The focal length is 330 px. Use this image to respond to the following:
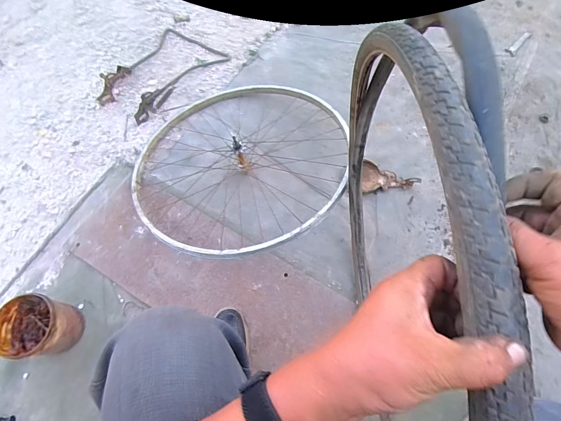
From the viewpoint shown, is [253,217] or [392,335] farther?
[253,217]

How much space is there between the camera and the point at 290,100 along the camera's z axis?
1008 millimetres

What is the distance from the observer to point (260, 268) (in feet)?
2.721

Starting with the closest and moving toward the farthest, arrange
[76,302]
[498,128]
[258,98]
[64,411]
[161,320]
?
1. [498,128]
2. [161,320]
3. [64,411]
4. [76,302]
5. [258,98]

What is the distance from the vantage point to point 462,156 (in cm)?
22.6

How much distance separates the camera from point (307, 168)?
0.940 metres

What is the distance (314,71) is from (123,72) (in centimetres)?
60.2

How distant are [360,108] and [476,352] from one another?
0.521 metres

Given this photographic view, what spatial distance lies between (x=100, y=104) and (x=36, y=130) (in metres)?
0.192

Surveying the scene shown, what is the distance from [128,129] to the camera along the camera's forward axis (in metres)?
0.998

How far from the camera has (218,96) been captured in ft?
3.344

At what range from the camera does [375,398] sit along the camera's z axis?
0.209m

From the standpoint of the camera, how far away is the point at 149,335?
0.306 metres

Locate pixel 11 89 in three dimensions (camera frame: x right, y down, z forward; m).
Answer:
(-0.813, -0.366, 1.001)

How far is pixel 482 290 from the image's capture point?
209 mm

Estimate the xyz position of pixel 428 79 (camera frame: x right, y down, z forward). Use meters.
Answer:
(0.117, -0.103, 0.261)

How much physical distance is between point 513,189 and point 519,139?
914 millimetres

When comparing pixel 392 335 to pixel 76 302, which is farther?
pixel 76 302

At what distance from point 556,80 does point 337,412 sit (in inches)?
52.18

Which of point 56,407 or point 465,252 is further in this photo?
point 56,407

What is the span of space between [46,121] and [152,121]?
30.3cm

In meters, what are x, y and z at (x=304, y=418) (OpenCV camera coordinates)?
(0.015, 0.136, 0.217)

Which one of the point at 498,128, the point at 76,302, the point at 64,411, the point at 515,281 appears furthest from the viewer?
the point at 76,302
